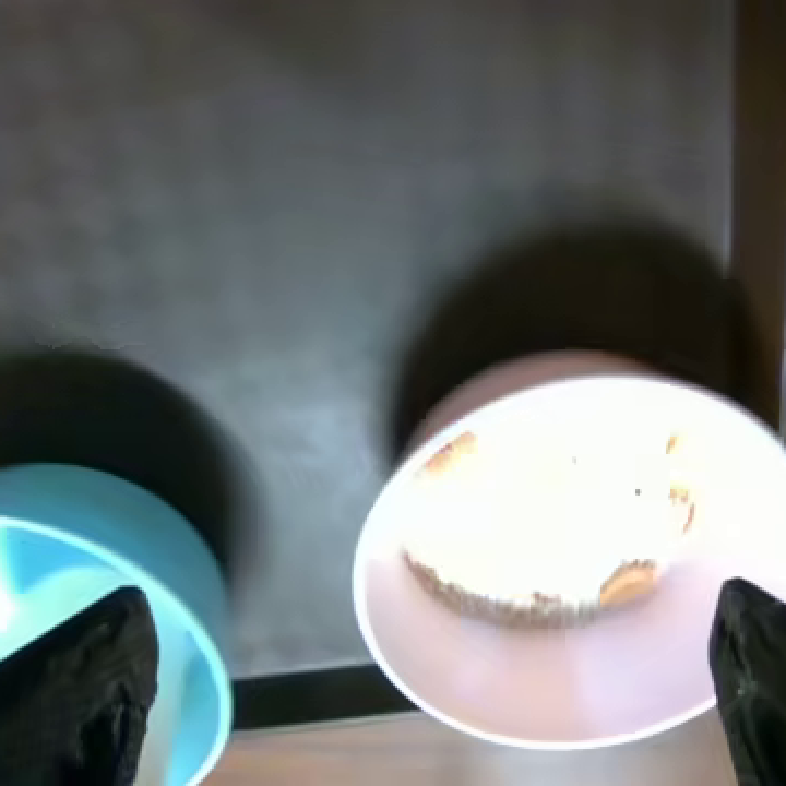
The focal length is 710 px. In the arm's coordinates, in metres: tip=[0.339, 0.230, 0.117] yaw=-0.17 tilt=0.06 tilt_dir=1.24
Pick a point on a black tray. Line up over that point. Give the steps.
Black tray: at (230, 215)
Where the gripper would land: (417, 357)
Gap right in the picture ≈ -0.052 m
Gap up in the picture ≈ 0.041 m
Picture right, in the arm's axes = (cos(yaw), sin(yaw)) = (cos(-0.17), sin(-0.17)) = (0.986, -0.169)
Picture up, in the arm's axes = (-sin(yaw), cos(yaw)) = (0.169, 0.986)
Move = gap right × picture right + gap up × picture up = -0.052 × (0.986, -0.169) + 0.041 × (0.169, 0.986) = (-0.044, 0.049) m
Goal = tip + move = (0.339, 0.230) + (-0.044, 0.049) = (0.295, 0.279) m
Length of the move = √((-0.044)² + 0.049²) = 0.066 m
Lined up to begin with (within 0.02 m)? 0.066 ≥ 0.02, so no
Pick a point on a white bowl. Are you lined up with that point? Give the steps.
White bowl: at (588, 686)
Where the gripper would land: (417, 357)
Gap right in the picture ≈ 0.056 m
Gap up in the picture ≈ -0.106 m
Picture right, in the arm's axes = (cos(yaw), sin(yaw)) = (cos(-0.17), sin(-0.17)) = (0.986, -0.169)
Picture up, in the arm's axes = (-sin(yaw), cos(yaw)) = (0.169, 0.986)
Move = gap right × picture right + gap up × picture up = 0.056 × (0.986, -0.169) + (-0.106) × (0.169, 0.986) = (0.037, -0.114) m
Goal = tip + move = (0.339, 0.230) + (0.037, -0.114) = (0.376, 0.116) m
Length of the move = √(0.037² + (-0.114)²) = 0.120 m
Lined up (within 0.02 m)? 0.120 ≥ 0.02, so no
